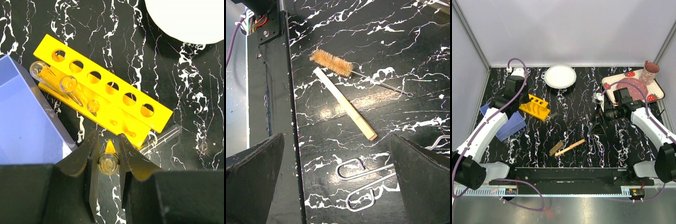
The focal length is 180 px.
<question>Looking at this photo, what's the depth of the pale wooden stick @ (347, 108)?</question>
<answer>About 30.8 centimeters.</answer>
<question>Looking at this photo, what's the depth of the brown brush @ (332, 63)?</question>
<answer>About 33.4 centimeters.</answer>
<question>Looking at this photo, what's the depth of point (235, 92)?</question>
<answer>About 45.8 centimeters.</answer>
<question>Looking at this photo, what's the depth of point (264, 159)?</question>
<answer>About 11.0 centimeters.</answer>
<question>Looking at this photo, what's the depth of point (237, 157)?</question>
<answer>About 9.5 centimeters.</answer>
